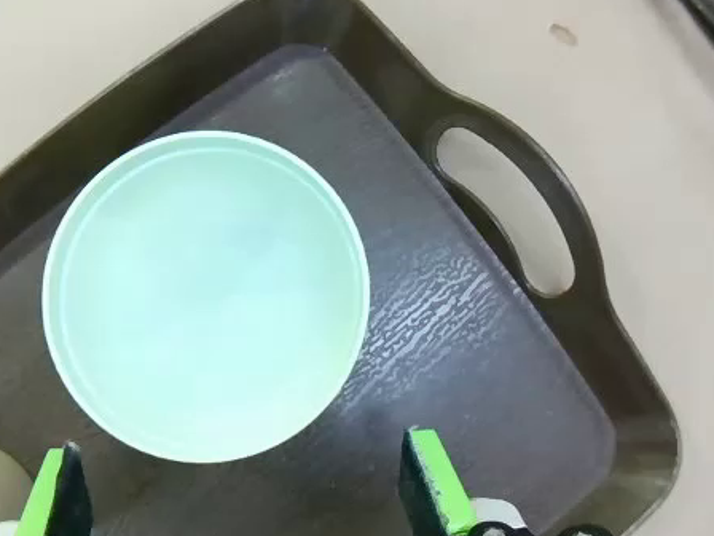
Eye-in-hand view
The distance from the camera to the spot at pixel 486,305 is 0.25 metres.
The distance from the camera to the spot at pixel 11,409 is 0.23 metres.
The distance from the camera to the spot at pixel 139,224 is 0.20 metres.
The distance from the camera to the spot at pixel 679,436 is 0.22 metres.
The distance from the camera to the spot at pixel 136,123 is 0.24 metres.
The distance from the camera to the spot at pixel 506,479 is 0.24 metres.
